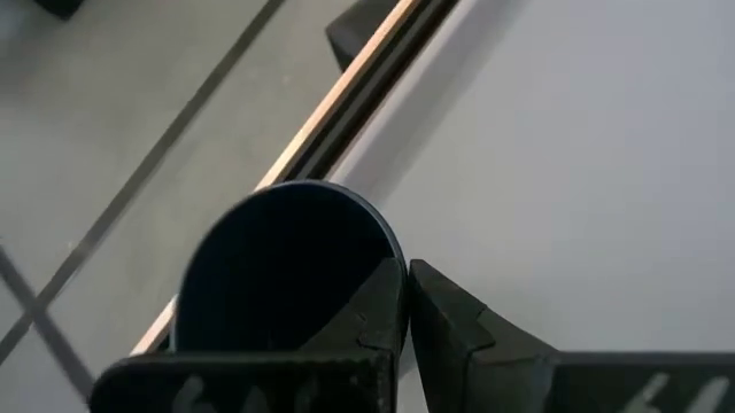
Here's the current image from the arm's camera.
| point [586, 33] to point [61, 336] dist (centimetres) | 201.3 |
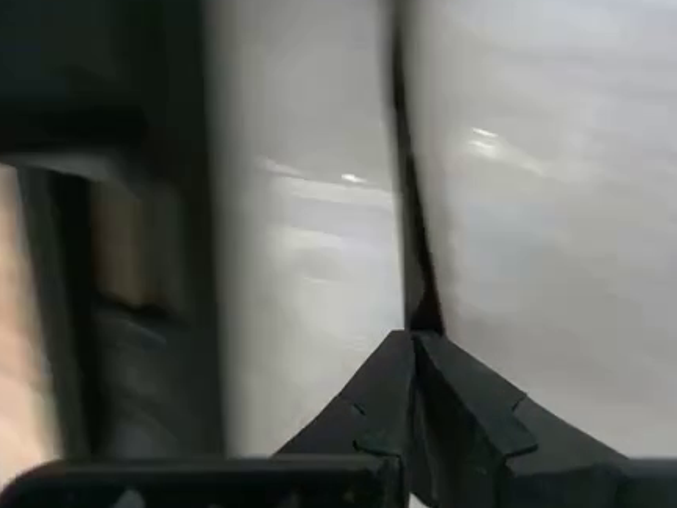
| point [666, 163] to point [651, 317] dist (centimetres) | 3.1 |
